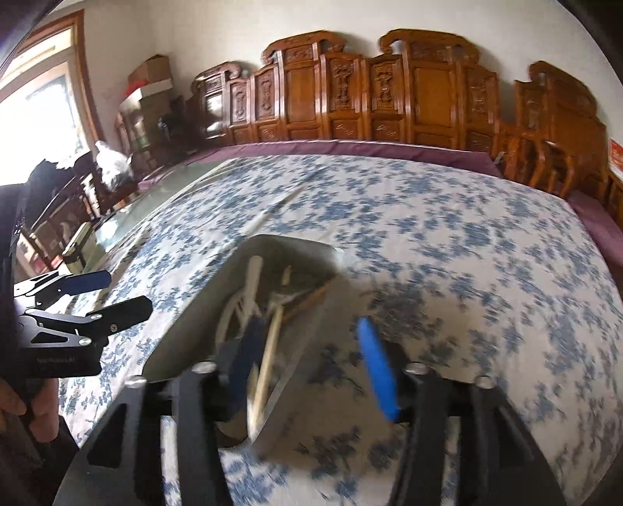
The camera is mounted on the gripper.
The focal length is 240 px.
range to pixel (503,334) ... 182 mm
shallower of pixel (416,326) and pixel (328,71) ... pixel (416,326)
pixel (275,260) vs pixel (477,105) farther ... pixel (477,105)
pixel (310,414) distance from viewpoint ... 166 mm
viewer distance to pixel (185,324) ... 200 mm
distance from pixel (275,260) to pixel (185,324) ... 131 mm
